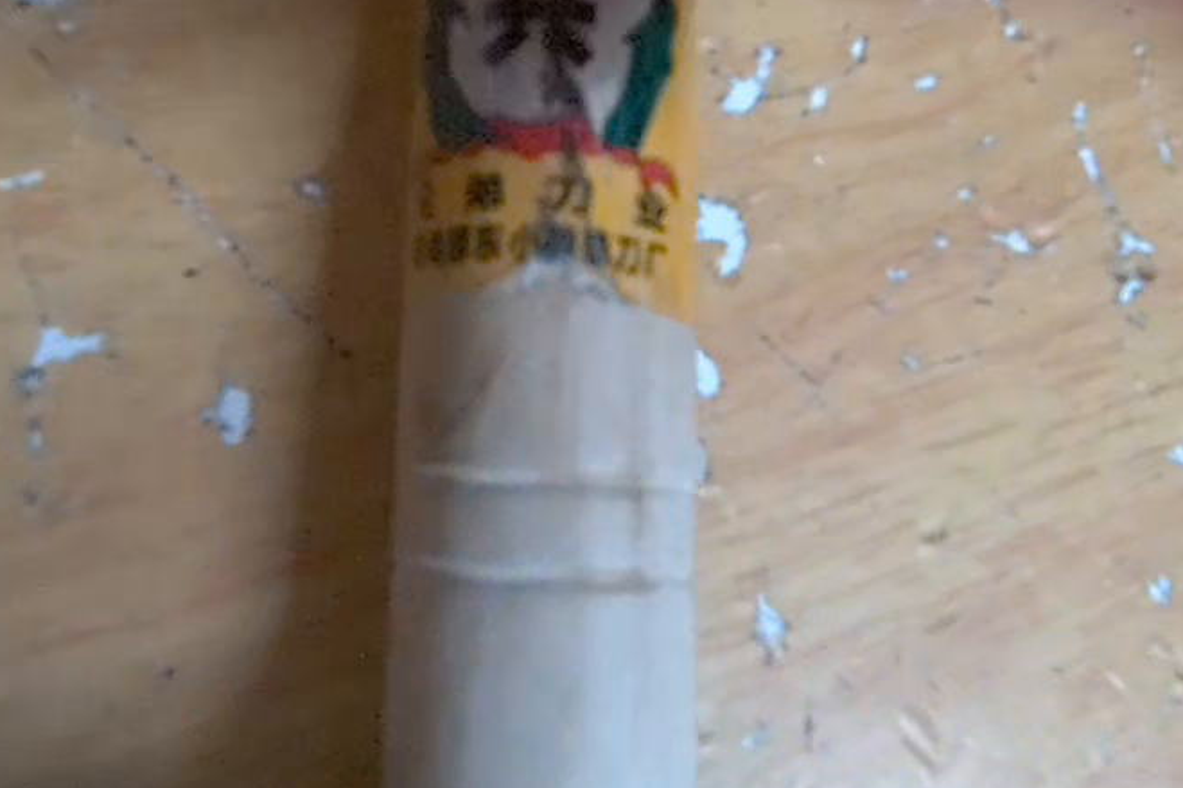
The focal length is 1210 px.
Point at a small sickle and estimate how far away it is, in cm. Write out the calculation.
Location: (535, 625)
Endpoints: (393, 581), (691, 577)
Apparent span = √((691 − 393)² + (581 − 577)²) = 298 px
True span ≈ 2.2 cm
Depth = focal length × true span ÷ apparent span = 1210 × 2.2 ÷ 298 = 8.9 cm
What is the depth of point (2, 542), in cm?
9.7
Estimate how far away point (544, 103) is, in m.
0.092
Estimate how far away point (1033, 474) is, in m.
0.121
